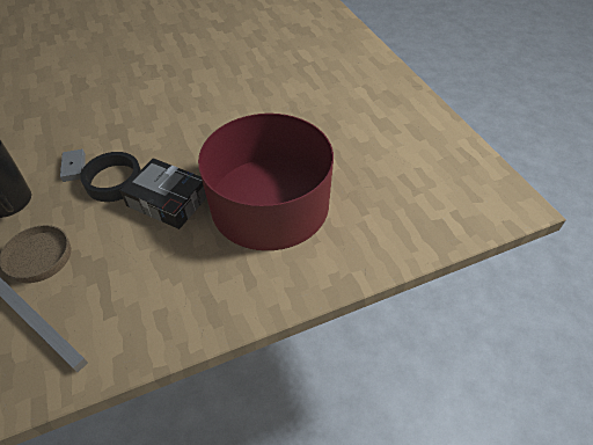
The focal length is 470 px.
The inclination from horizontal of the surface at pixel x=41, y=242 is 0°.
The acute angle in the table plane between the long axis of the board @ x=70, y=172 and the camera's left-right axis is 76°.
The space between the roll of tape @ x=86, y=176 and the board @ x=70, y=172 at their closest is 0.3 inches.
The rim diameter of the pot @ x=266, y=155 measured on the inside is 7.5 inches.
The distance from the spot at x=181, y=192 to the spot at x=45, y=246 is 8.4 inches.
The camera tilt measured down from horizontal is 51°.
